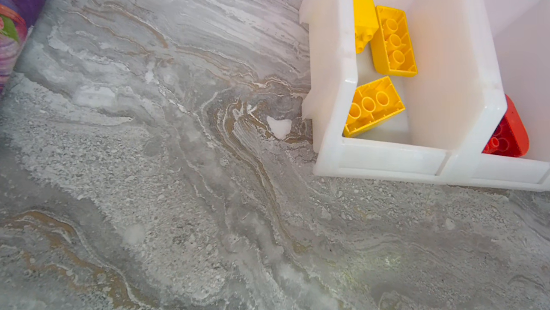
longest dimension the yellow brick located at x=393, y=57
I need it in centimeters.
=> 6.9cm.
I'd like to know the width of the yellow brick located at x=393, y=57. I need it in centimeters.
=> 4.1cm.
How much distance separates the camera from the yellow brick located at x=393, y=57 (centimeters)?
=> 26.3cm.
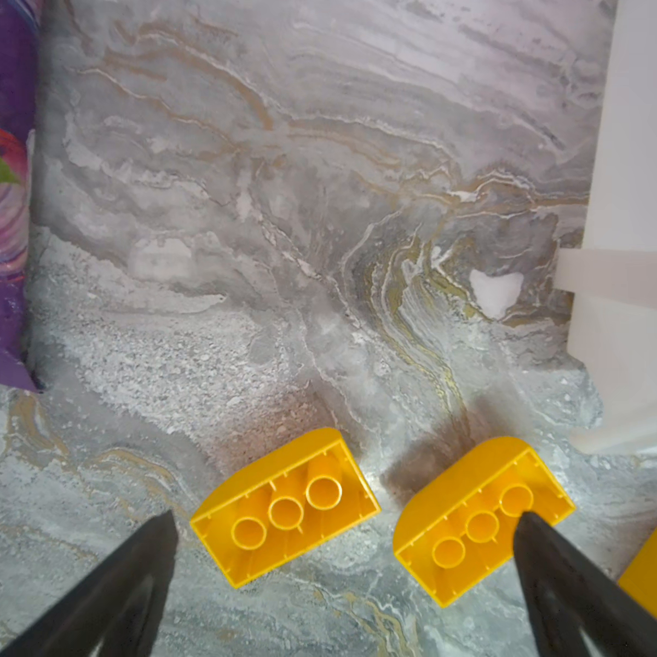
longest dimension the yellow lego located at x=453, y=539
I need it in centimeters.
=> 6.4cm.
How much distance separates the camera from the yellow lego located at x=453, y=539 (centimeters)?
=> 14.3cm.
